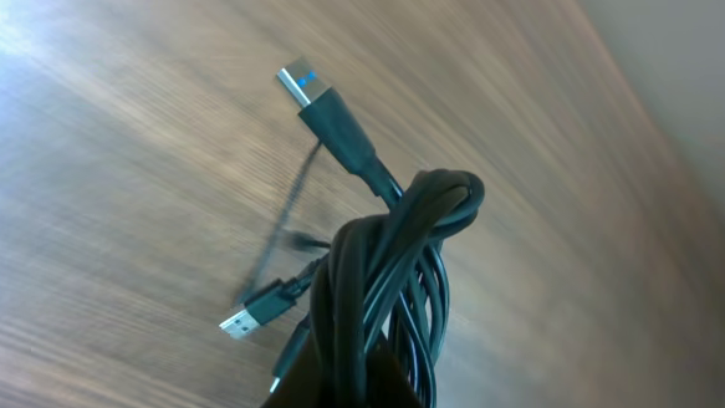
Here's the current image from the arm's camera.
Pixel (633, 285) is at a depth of 539 millimeters.
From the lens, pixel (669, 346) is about 600 millimeters away.
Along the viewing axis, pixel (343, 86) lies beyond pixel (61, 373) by 84 millimeters.
